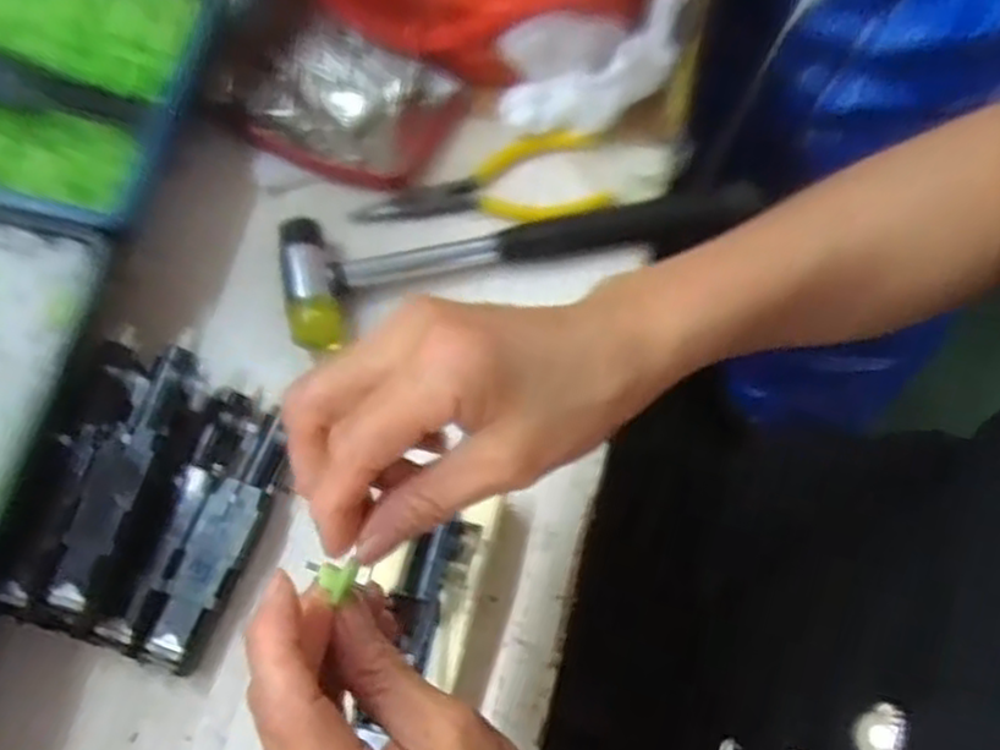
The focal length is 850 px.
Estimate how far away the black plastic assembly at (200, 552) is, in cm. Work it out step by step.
Edge pixels: (264, 409), (137, 660)
Actual size across the line of sight ≈ 12.2 cm
Size in the image = √((264 - 137)² + (660 - 409)²) = 281 px
Depth = focal length · actual size / size in the image = 850 · 12.2 / 281 = 36.9 cm
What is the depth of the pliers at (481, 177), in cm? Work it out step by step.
Edge pixels: (351, 219), (603, 135)
Actual size across the line of sight ≈ 13.4 cm
Size in the image = √((603 - 351)² + (219 - 135)²) = 266 px
Depth = focal length · actual size / size in the image = 850 · 13.4 / 266 = 42.8 cm
